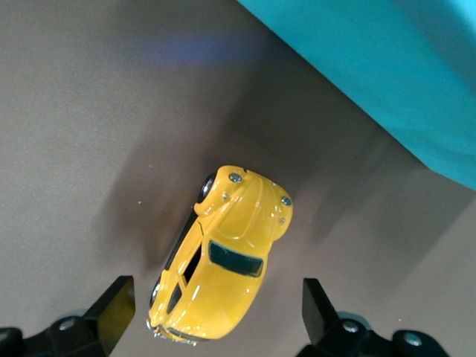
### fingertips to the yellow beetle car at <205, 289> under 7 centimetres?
Yes

